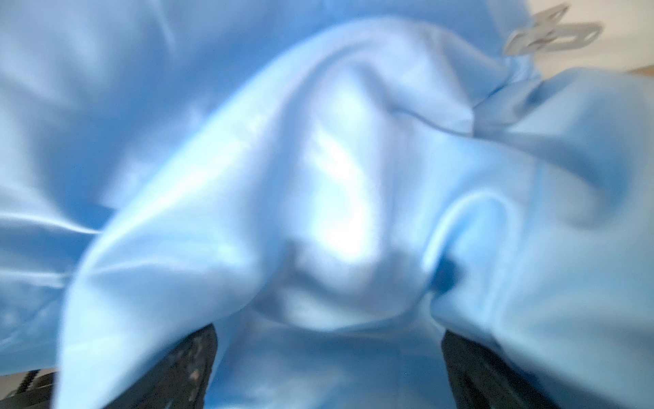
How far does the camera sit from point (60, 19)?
52 millimetres

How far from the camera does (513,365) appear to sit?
7.0 centimetres

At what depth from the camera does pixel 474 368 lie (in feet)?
0.245

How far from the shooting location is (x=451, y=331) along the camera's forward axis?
88 mm

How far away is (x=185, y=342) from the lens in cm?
8.1

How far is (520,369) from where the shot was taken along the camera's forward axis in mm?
68

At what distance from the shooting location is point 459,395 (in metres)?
0.083
